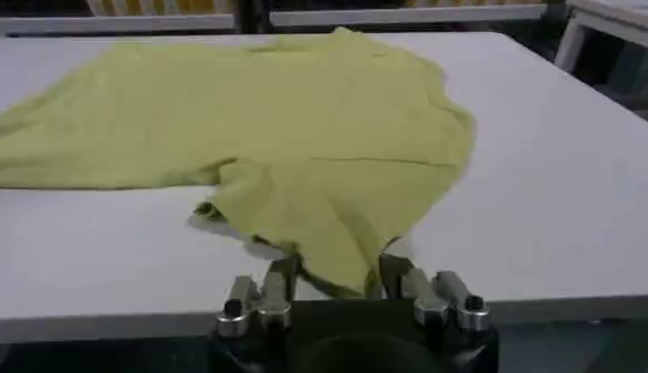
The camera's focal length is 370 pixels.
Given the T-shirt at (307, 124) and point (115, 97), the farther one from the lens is point (115, 97).
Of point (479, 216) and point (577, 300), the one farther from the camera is point (479, 216).
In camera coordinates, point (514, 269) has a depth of 9 inches.
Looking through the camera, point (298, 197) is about 11 inches away.
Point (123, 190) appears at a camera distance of 12 inches.
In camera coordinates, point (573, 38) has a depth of 41 inches.
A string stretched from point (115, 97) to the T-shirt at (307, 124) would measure 10 inches.
